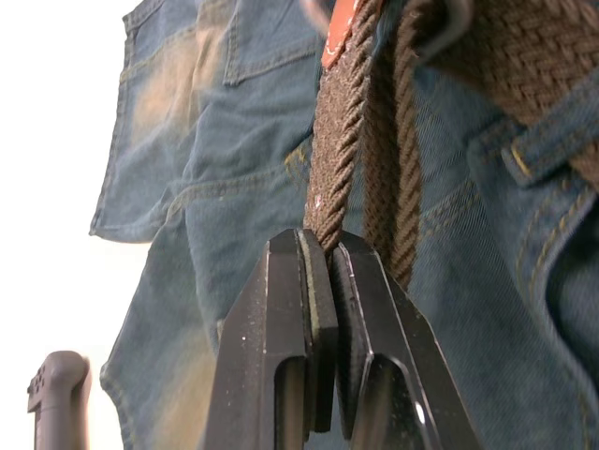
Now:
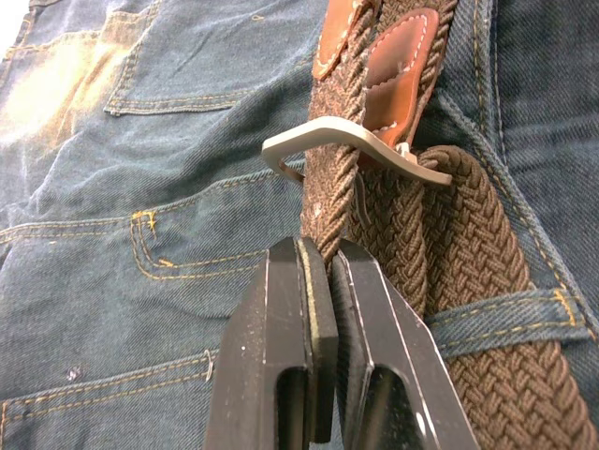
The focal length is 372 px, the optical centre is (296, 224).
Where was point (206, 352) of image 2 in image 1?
hidden
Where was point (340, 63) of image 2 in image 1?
moved
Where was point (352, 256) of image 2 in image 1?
on the gripper
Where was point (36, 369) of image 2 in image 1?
hidden
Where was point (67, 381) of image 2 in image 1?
hidden
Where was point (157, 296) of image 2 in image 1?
hidden
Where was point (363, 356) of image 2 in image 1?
on the gripper
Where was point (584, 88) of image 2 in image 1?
out of view
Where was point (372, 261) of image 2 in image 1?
on the gripper
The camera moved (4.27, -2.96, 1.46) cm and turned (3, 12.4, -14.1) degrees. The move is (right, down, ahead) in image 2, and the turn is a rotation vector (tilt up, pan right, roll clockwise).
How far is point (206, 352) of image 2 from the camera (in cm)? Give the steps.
Same point in image 1: hidden, so can't triangulate
Depth ≈ 15.9 cm
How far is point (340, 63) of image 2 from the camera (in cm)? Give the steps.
Same point in image 1: it moved, so can't triangulate
Depth ≈ 9.7 cm
